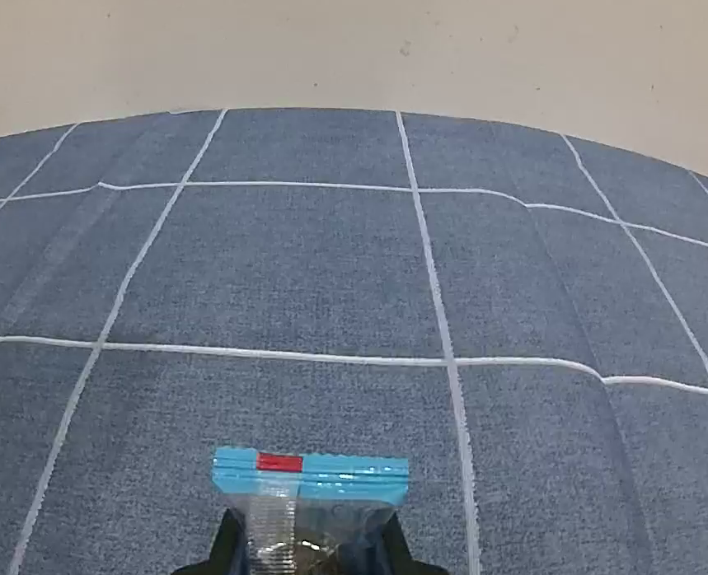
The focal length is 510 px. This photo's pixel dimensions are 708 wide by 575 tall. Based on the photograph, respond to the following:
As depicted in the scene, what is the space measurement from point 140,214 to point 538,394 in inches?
7.96

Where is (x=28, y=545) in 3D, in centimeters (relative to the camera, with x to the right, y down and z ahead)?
(-9.1, 6.8, 10.6)

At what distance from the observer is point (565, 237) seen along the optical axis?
24.5 centimetres

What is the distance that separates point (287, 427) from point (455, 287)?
0.306 feet

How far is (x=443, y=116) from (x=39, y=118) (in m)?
0.33

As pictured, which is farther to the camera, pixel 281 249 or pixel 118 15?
pixel 118 15

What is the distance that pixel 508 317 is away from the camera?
19.2 centimetres

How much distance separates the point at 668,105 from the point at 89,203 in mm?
420

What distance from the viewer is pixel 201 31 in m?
0.33

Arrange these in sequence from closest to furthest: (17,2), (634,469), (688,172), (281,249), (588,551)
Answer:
(588,551)
(634,469)
(281,249)
(17,2)
(688,172)

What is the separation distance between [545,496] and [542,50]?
0.32 m

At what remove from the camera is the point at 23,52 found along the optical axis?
320 millimetres

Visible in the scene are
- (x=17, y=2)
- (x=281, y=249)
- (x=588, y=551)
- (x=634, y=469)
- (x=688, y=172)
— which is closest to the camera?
(x=588, y=551)

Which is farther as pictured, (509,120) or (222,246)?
(509,120)

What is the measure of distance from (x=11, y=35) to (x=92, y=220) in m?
0.24

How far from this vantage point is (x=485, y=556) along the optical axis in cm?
11.6

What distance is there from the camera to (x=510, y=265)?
0.22 m

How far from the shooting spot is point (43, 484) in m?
0.12

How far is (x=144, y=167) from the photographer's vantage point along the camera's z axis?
287 mm

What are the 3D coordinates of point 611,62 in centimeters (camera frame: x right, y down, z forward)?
(19.6, -18.0, 32.5)

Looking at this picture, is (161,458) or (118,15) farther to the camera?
(118,15)

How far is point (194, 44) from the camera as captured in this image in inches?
13.09

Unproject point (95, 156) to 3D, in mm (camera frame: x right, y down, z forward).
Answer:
(-170, -96, 304)
